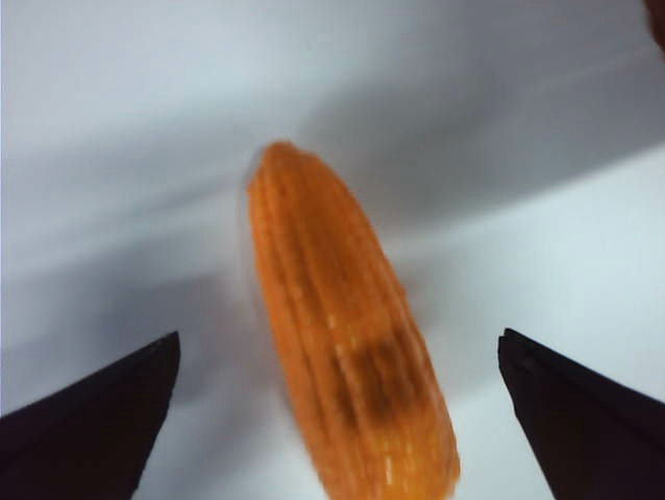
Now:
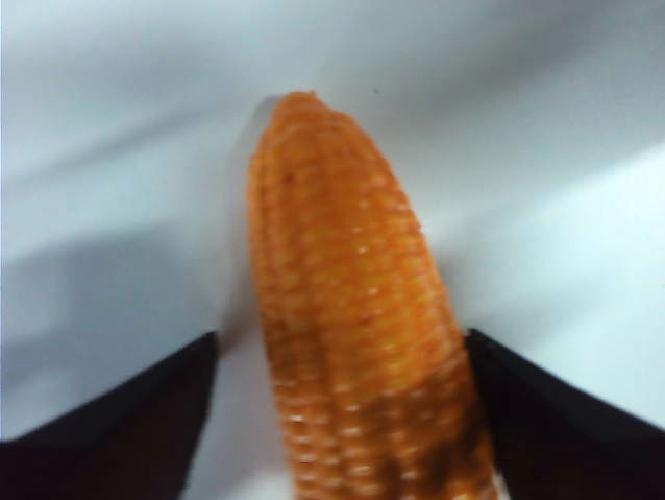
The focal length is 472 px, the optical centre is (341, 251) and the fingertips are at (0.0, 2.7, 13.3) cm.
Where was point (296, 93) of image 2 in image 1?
[278, 143]
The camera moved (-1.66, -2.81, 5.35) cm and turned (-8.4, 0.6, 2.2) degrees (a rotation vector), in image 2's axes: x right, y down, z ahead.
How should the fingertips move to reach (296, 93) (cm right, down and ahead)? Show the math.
Match in image 1: (278, 143)
Lens distortion: small
With the camera's turn undone = (278, 143) rotated by (8.4, -0.6, -2.2) degrees = (264, 70)
Disparity in x = 264 - 296 = -32 px
Pixels from centre = 264 - 341 = -77 px
Depth = (focal length * move right - pixels from centre * move ahead) / disparity = (472 * (-1.66) - (-77) * 5.35) / (-32) = (-783.52 - (-411.95)) / (-32) = -371.57 / (-32) = 11.6 cm
Right of the camera = (x - centre x) * depth / focal length = (296 - 341) * 11.6 / 472 = -1.1 cm
Down from the camera = (y - centre y) * depth / focal length = (93 - 251) * 11.6 / 472 = -3.9 cm
From the fingertips = (right, down, depth) - fingertips = (-1.1, -3.9, 11.6) - (0.0, 2.7, 13.3) = (-1.1, -6.6, -1.7) cm
Between the fingers? no
